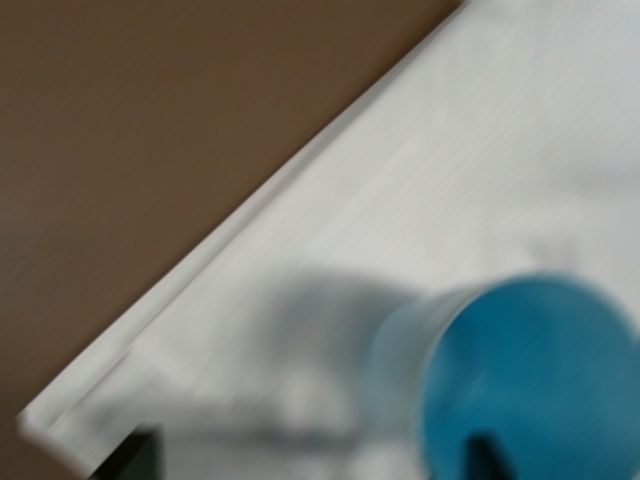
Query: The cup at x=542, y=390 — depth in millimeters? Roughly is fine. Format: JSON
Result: {"answer_mm": 181}
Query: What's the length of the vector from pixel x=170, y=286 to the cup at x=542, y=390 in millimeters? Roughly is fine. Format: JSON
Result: {"answer_mm": 141}
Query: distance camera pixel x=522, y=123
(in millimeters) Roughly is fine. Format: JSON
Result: {"answer_mm": 220}
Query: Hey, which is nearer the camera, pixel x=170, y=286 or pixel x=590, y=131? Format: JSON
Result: {"answer": "pixel x=170, y=286"}
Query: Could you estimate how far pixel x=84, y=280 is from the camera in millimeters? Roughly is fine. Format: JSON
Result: {"answer_mm": 188}
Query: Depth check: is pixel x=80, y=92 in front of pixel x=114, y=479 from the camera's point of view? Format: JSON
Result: {"answer": false}
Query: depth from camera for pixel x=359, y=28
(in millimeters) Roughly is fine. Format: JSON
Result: {"answer_mm": 221}
